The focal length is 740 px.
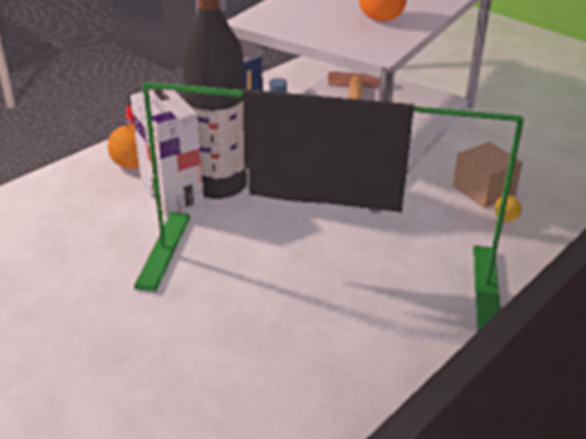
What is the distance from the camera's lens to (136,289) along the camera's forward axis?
0.98m

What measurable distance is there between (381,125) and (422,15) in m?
0.36

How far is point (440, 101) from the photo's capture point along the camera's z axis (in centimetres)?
136.2

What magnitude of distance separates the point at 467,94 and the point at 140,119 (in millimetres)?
626

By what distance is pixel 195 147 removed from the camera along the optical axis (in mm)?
1059

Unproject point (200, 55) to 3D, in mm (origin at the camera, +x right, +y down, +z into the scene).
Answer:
(-126, -226, 999)

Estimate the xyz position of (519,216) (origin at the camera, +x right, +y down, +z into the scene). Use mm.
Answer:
(332, -7, 1086)

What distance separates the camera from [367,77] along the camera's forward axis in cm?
138.5

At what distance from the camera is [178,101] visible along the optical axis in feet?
3.46

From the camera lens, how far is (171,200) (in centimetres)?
108.9

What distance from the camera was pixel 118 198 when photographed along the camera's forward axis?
114.1 centimetres

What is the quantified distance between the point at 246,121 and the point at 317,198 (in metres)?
0.14

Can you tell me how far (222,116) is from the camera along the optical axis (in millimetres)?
1054
